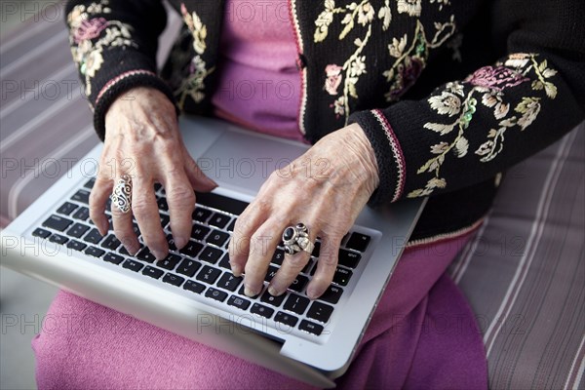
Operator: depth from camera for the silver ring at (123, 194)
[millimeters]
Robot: I'd estimate 766 mm.
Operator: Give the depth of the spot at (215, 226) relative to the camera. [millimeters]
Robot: It's 778 mm away.
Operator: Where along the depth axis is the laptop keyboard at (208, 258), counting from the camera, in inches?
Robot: Roughly 29.5 in from the viewpoint.
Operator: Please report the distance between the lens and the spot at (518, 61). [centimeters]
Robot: I'd say 78.0 cm.
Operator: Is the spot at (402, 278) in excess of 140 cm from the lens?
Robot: Nope.
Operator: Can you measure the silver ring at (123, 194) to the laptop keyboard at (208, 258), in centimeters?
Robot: That's roughly 9.1 cm.
